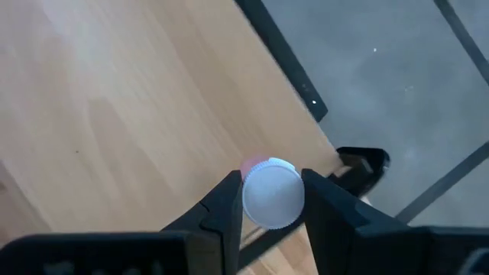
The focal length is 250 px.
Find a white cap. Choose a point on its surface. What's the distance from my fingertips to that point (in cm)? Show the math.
Where the fingertips would meet: at (273, 180), depth ≈ 10.9 cm
White cap: at (272, 182), depth ≈ 9.8 cm
Forward = object depth - fingertip depth = 9.8 - 10.9 = -1.1 cm
Right of the fingertips ≈ -0.2 cm
Down from the fingertips ≈ -0.1 cm
Total distance = sqrt(forward^2 + right^2 + down^2) = sqrt((-1.1)^2 + (-0.2)^2 + (-0.1)^2) = 1.1 cm
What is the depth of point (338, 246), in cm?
6.8
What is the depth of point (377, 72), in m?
1.274
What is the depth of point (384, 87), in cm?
127.7
